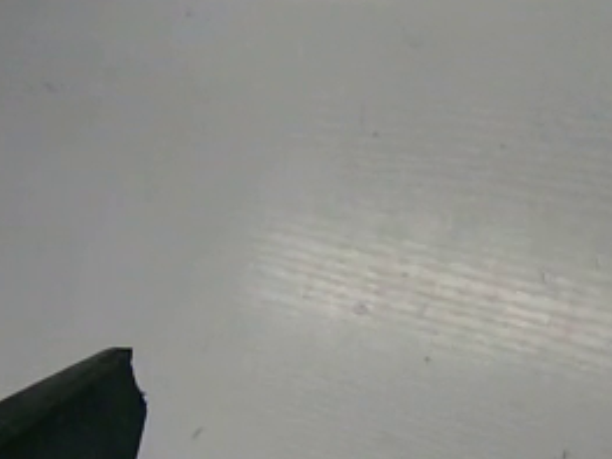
The range from the camera to the spot at (368, 117) is 0.357 metres.
The camera sees the spot at (475, 399) at a depth of 0.315 metres.
The depth at the spot at (482, 145) is 0.333 metres.
From the spot at (482, 145) to the spot at (436, 455) it is 0.113 metres.
A string stretched from the spot at (224, 380) to the spot at (475, 399) would measure 0.103 metres.
The picture puts the spot at (271, 103) at a depth of 0.380 metres.
The z-distance from the camera to the spot at (378, 24) is 0.364 metres.
Relative to the camera, the spot at (224, 380) sits at a depth of 0.365 metres.
